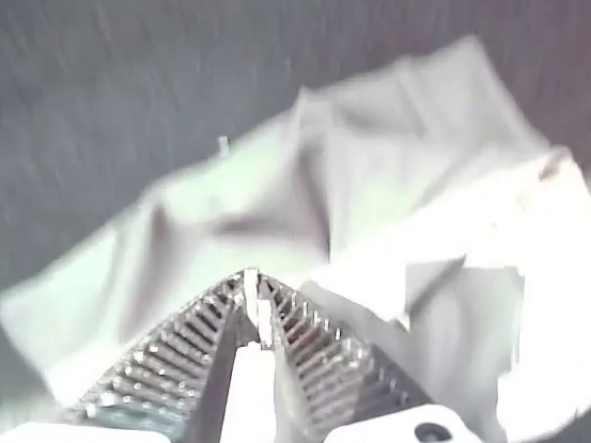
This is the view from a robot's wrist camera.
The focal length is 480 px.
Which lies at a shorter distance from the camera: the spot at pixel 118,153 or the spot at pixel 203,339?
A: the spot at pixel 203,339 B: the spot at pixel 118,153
A

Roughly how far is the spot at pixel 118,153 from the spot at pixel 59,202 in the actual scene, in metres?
0.027 metres

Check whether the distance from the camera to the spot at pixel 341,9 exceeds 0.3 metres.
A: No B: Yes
A

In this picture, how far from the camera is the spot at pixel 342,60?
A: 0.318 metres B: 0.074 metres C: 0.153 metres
C

